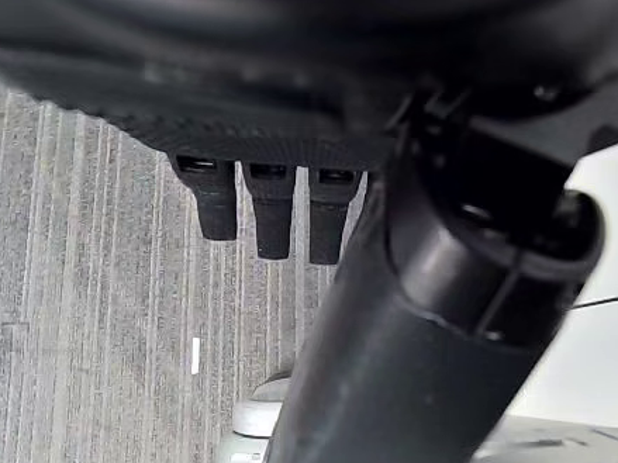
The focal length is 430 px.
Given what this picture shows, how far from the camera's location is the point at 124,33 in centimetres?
4.8

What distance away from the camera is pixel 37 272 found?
0.635 m

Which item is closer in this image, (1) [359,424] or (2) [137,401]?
(1) [359,424]

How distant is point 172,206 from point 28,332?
0.849 feet

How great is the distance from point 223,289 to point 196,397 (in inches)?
6.17

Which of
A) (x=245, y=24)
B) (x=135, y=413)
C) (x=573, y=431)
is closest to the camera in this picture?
(x=245, y=24)

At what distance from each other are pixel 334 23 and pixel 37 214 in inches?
28.35

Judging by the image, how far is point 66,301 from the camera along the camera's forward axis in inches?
24.68

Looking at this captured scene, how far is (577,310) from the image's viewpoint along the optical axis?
1.287 ft

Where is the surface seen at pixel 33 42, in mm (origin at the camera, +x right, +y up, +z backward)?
(-30, 21, -52)

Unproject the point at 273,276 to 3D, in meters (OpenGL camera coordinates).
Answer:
(-0.052, -0.068, -0.640)

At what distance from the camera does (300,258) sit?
0.648 metres

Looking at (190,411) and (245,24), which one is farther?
(190,411)

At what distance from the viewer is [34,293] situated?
2.059ft

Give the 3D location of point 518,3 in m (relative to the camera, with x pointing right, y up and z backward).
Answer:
(0.021, 0.023, -0.044)

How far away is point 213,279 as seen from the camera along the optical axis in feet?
2.089

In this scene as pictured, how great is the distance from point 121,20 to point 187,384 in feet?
2.055

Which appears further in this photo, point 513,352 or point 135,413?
point 135,413

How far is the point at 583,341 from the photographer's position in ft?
1.256

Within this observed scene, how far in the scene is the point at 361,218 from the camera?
6.3 cm

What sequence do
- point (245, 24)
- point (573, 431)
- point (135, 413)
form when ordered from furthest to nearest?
point (135, 413), point (573, 431), point (245, 24)

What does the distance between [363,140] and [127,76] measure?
0.099 ft
